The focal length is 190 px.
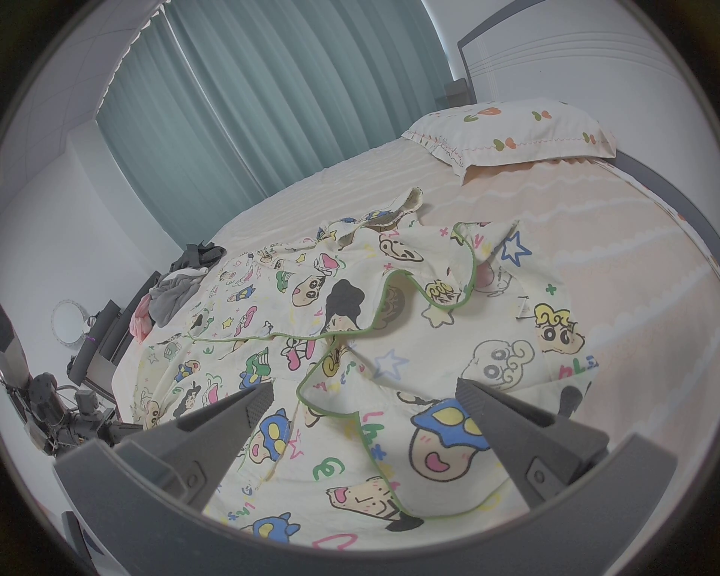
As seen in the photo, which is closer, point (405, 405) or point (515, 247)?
point (405, 405)

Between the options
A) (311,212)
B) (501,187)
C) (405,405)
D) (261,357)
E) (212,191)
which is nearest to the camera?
(405,405)

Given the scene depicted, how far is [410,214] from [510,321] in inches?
6.94

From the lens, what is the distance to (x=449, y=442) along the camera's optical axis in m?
0.07

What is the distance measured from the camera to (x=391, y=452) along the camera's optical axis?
0.07m

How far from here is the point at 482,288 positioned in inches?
5.60

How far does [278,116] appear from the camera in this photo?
3.340ft

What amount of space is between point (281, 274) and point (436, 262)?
19.6 cm

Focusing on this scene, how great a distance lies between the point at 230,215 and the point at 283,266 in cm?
189.4

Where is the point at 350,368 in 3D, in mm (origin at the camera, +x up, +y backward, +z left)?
(-54, -127, 6)

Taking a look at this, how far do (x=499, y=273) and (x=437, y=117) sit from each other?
25.88 inches

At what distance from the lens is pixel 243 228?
79.2cm

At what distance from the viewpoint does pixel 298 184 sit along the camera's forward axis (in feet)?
3.35

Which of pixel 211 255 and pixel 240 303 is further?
pixel 211 255

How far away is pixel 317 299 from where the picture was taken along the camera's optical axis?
19.9 centimetres

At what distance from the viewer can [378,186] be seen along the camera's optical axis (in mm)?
411

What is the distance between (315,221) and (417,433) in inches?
16.30

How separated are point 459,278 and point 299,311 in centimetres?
15.4

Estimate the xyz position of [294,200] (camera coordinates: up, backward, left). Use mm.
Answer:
(356, -719, 263)

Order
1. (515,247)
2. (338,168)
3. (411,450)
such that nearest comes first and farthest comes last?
(411,450), (515,247), (338,168)

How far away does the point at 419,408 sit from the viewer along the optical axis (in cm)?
8.9

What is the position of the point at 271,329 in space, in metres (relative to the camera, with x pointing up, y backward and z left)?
(-0.047, -0.207, 0.101)

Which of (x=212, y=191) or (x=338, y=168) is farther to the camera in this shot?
(x=212, y=191)
